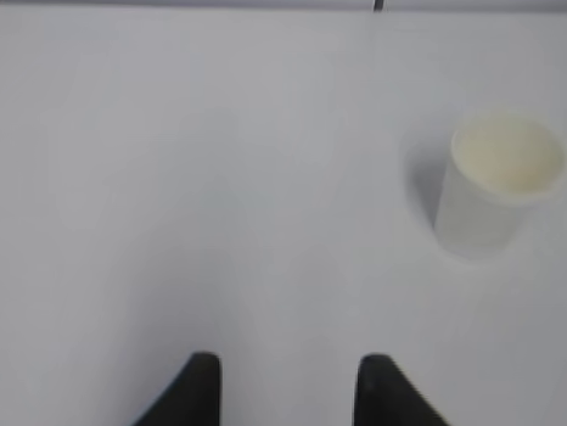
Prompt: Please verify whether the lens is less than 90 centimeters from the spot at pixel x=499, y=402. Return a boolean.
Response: true

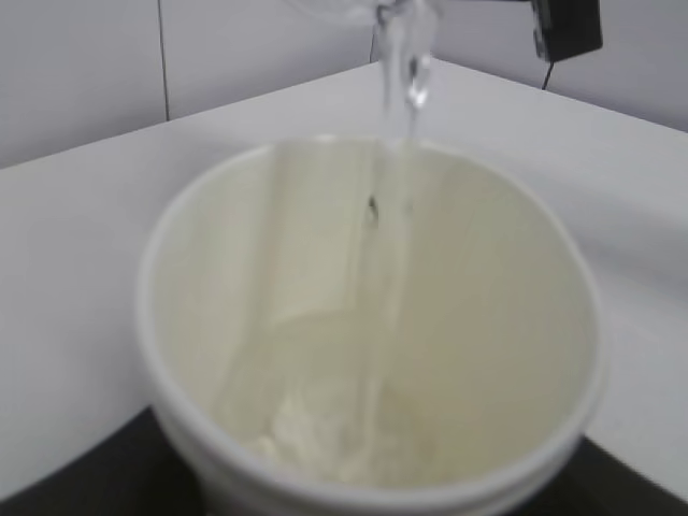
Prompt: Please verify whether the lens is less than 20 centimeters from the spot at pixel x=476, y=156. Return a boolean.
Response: false

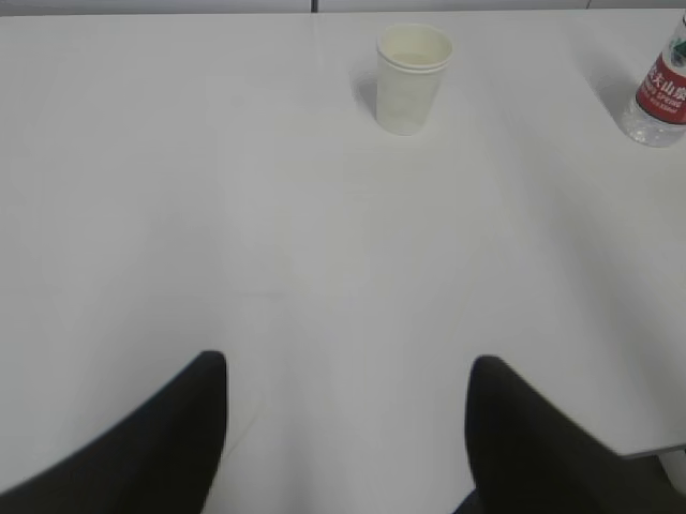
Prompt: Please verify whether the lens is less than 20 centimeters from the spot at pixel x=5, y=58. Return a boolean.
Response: false

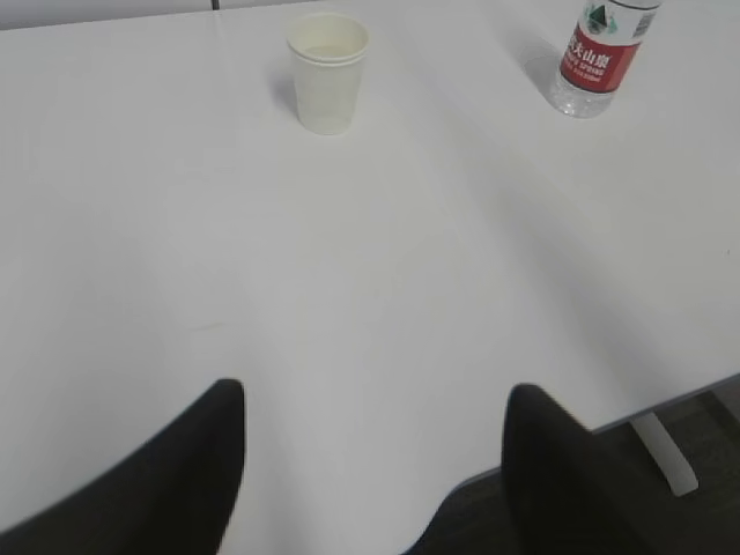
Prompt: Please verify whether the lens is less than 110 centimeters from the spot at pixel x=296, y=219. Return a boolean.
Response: true

